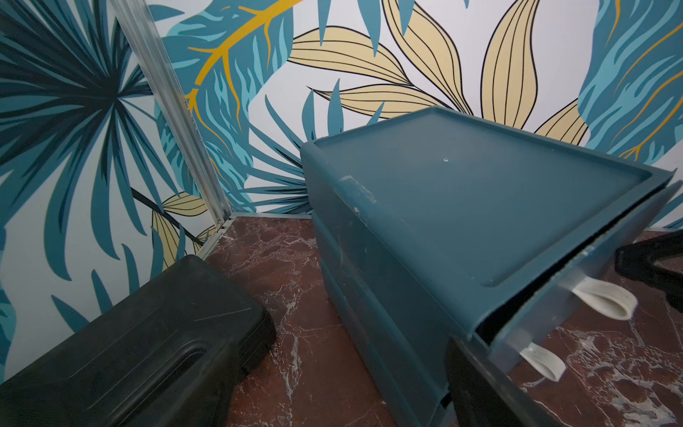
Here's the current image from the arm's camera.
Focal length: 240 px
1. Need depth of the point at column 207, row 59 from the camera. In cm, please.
40.6
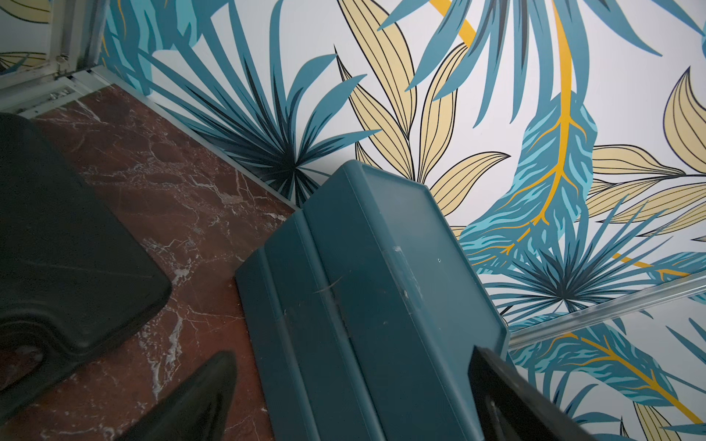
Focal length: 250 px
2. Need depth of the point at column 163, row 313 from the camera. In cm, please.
25.4
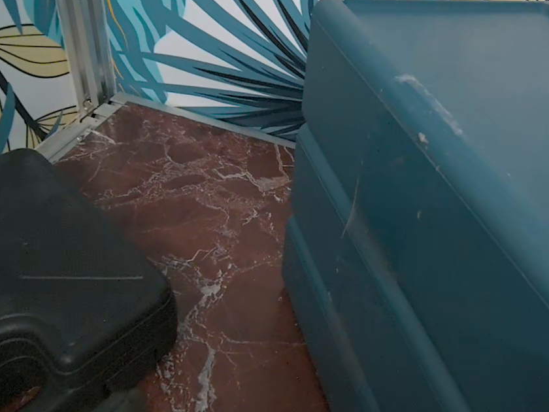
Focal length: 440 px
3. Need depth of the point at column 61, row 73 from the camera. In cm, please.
55.5
